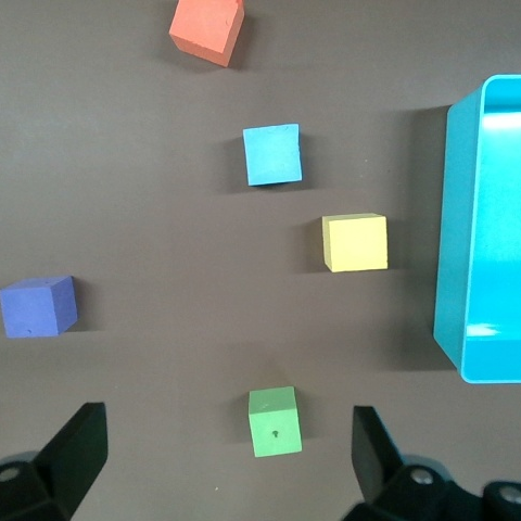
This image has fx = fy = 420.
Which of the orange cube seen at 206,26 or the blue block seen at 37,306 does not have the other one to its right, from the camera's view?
The orange cube.
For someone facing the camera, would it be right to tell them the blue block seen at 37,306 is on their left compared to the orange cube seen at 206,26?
No.
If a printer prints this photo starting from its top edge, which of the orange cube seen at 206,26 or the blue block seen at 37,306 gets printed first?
The orange cube.
